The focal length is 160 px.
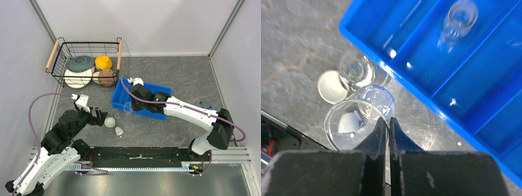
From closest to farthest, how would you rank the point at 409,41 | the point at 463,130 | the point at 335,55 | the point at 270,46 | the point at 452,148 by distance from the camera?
1. the point at 463,130
2. the point at 409,41
3. the point at 452,148
4. the point at 335,55
5. the point at 270,46

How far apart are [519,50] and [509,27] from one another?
4.1 centimetres

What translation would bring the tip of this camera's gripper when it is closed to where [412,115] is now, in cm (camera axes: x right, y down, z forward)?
(4.5, 1.1, 16.1)

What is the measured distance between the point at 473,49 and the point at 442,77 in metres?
0.07

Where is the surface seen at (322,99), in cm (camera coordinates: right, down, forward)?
(-14.9, 0.3, 34.7)

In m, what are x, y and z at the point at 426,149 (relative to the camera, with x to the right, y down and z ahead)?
(0.070, 0.099, 0.312)

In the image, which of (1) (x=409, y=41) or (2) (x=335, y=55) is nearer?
(1) (x=409, y=41)

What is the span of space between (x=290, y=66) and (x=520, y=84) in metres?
0.43

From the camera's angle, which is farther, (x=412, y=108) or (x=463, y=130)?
(x=412, y=108)

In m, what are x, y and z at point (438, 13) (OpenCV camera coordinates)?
(0.079, -0.140, 0.259)

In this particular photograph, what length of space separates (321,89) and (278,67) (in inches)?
5.26

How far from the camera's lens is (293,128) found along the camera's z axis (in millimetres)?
374

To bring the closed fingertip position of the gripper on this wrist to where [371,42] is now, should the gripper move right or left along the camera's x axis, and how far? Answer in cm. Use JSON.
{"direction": "left", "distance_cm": 3.4}

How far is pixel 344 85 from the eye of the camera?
11.59 inches

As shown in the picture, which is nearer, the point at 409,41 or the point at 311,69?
the point at 409,41

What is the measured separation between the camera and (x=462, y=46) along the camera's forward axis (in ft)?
0.89

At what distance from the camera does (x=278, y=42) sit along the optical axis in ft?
1.16

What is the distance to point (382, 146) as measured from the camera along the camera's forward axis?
8.3cm

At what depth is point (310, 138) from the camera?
36.7 centimetres

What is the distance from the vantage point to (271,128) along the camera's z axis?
374mm

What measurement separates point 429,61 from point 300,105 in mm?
297

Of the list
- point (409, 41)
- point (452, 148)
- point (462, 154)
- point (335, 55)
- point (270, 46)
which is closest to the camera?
point (462, 154)

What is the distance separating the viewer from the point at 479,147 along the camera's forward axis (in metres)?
0.21

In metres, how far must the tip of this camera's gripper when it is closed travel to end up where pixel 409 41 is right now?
0.15

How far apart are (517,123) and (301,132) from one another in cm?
44.0

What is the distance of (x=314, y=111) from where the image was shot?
0.35 meters

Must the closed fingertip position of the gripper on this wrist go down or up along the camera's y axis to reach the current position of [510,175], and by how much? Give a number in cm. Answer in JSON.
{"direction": "down", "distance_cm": 7.9}
